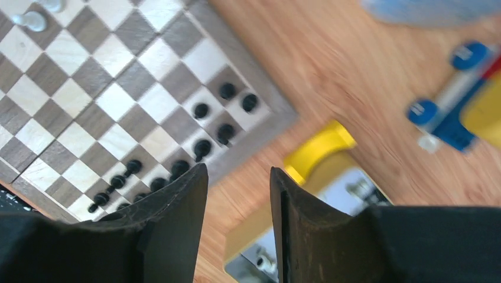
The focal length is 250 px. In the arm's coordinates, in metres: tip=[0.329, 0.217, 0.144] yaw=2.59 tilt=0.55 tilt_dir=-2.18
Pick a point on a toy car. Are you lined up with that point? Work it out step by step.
Toy car: pixel (459, 118)
Spot straight below the gripper: (239, 122)
Error right in the image ≈ 0.203 m
Error up in the image ≈ 0.006 m
Image right, in the arm's axes = (cos(yaw), sin(yaw)) = (cos(2.59), sin(2.59)) = (-0.852, 0.524)
Image up, in the arm's axes = (-sin(yaw), cos(yaw)) = (-0.524, -0.852)
Move = error right · image right + error up · image up = 0.203 · (-0.852, 0.524) + 0.006 · (-0.524, -0.852) = (-0.176, 0.101) m
Goal = tip + move = (0.329, 0.217) + (-0.176, 0.101) = (0.153, 0.318) m
Distance to move = √((-0.176)² + 0.101²) = 0.203 m
Lined up (within 0.02 m)? 0.203 ≥ 0.02, so no
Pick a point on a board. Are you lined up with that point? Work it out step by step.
Board: pixel (110, 76)
Spot straight below the gripper: (239, 122)
Error right in the image ≈ -0.121 m
Error up in the image ≈ 0.048 m
Image right, in the arm's axes = (cos(yaw), sin(yaw)) = (cos(2.59), sin(2.59)) = (-0.852, 0.524)
Image up, in the arm's axes = (-sin(yaw), cos(yaw)) = (-0.524, -0.852)
Move = error right · image right + error up · image up = -0.121 · (-0.852, 0.524) + 0.048 · (-0.524, -0.852) = (0.078, -0.104) m
Goal = tip + move = (0.329, 0.217) + (0.078, -0.104) = (0.407, 0.113) m
Distance to move = √(0.078² + (-0.104)²) = 0.130 m
Lined up (within 0.02 m)? 0.130 ≥ 0.02, so no
